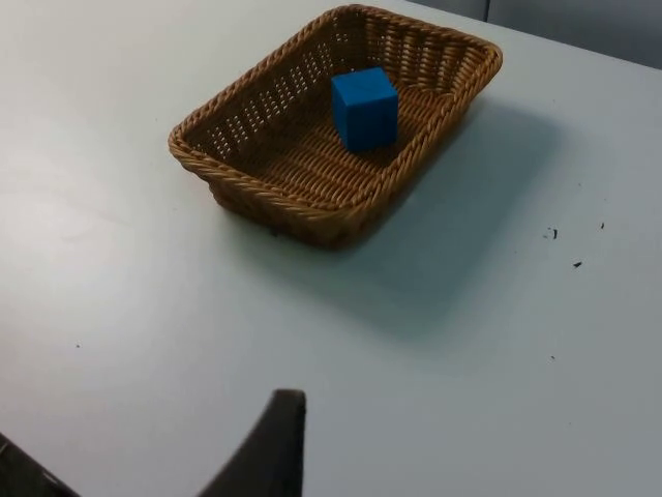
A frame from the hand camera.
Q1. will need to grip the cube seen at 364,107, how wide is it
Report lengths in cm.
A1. 6.1

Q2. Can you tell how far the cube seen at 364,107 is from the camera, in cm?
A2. 55.2

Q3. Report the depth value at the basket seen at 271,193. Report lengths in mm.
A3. 473

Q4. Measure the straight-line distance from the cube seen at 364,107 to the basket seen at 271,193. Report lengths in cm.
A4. 13.7

